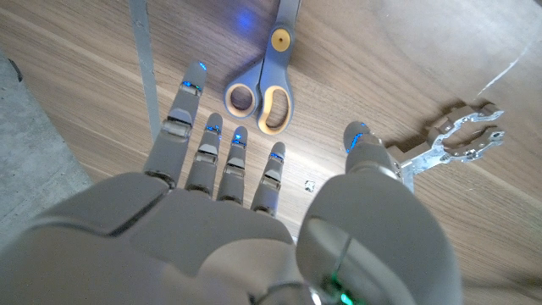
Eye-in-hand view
- Tell me which of the surface at (477,227) and the surface at (345,47) sits nearer to the lens.
- The surface at (345,47)
- What depth would a depth sensor at the camera report for the scissors (centimetres)? A rough figure will do. Don't use digits.
- Twenty centimetres
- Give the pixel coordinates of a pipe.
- Not found
